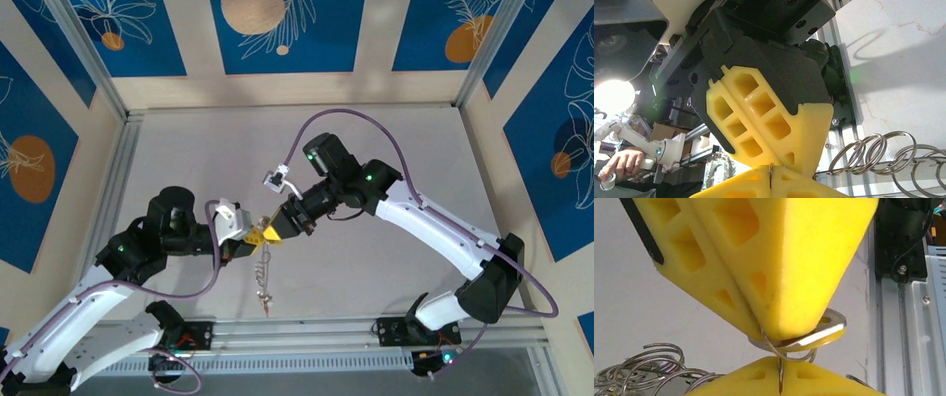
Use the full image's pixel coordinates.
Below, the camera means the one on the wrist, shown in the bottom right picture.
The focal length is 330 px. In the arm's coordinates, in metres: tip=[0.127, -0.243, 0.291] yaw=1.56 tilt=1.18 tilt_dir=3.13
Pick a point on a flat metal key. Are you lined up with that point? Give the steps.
Flat metal key: at (812, 334)
Spot straight below the gripper: (782, 374)
Error right in the image ≈ 0.007 m
Error up in the image ≈ 0.001 m
Image right, in the arm's axes = (cos(yaw), sin(yaw)) = (cos(1.56), sin(1.56)) = (0.011, 1.000)
Image up, in the arm's axes = (-sin(yaw), cos(yaw)) = (-1.000, 0.011)
Move = error right × image right + error up × image up = 0.007 × (0.011, 1.000) + 0.001 × (-1.000, 0.011) = (-0.001, 0.007) m
Target = tip + move = (0.127, -0.243) + (-0.001, 0.007) = (0.126, -0.236) m
Length of the move = √((-0.001)² + 0.007²) = 0.007 m
Lined up (within 0.02 m)? 0.007 < 0.02, so yes
